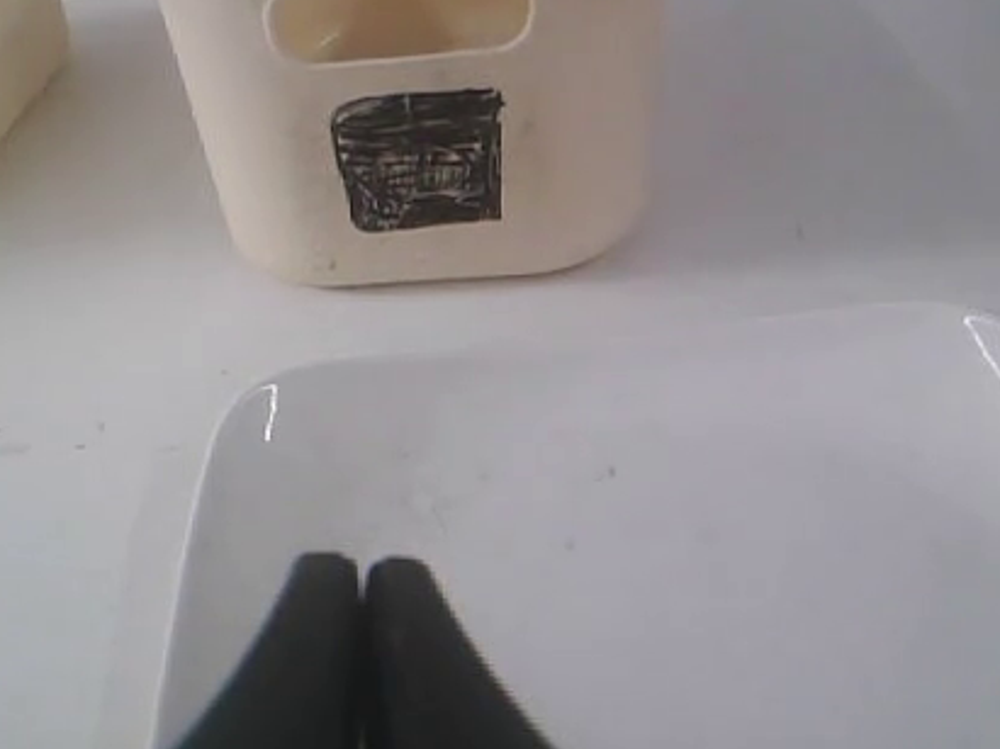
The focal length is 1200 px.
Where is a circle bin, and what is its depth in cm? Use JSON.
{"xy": [414, 25], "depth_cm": 59.2}
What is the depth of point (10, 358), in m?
0.454
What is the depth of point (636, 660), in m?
0.306
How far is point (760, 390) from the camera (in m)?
0.378
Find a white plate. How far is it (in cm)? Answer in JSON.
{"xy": [799, 572], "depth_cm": 32.1}
